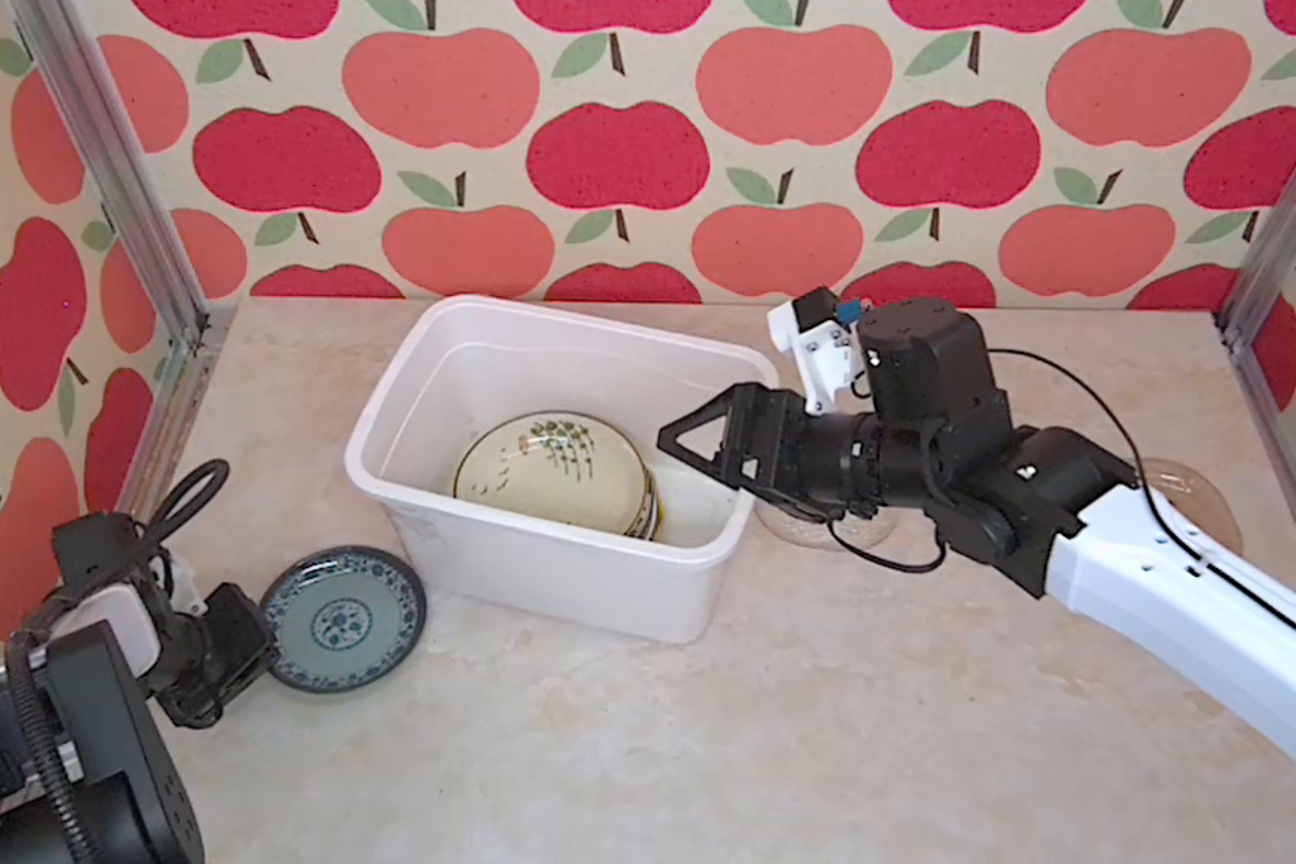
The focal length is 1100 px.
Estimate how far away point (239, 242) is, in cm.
119.8
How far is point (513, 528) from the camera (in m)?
0.848
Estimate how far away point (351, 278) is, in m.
1.230
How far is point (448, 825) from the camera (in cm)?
88.3
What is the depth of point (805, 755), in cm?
91.6
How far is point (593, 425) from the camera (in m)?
1.058
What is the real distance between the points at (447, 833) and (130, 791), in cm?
43.2
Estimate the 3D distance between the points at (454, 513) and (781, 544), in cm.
33.4
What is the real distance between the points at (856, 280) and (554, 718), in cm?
59.9
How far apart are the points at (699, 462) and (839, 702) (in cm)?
34.9
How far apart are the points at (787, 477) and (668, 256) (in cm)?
58.4
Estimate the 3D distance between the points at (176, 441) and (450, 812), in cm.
51.9
